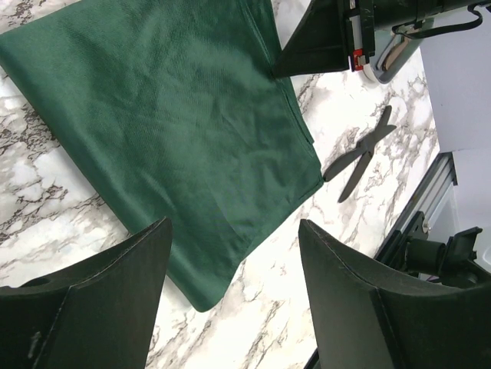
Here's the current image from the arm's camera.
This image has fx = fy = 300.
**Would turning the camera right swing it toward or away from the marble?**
away from

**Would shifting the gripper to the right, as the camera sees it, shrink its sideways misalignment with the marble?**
no

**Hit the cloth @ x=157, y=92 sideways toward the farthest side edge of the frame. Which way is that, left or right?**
right

